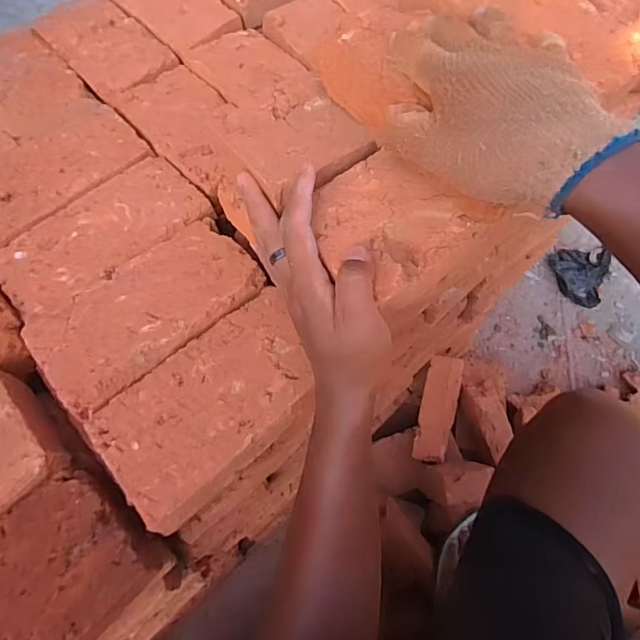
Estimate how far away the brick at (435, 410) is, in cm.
94.2
